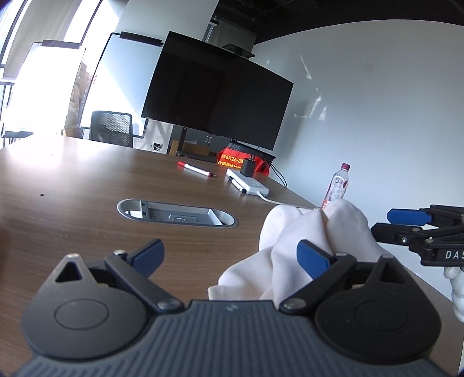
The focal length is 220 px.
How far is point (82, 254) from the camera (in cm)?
23.4
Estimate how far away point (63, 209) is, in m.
0.31
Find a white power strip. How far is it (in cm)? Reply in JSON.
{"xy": [247, 184], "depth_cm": 77.9}
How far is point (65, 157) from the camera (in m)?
0.55
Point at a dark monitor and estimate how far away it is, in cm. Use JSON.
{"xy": [203, 87], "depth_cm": 179.2}
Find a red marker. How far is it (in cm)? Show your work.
Pixel: (181, 164)
Endpoints: (177, 162), (215, 176)
Size in pixels = sqrt((215 - 177)^2 + (176 - 162)^2) = 40 px
True size: about 17.0 cm
Depth = focal length * true size / size in pixels = 220 * 17.0 / 40 = 93.5 cm
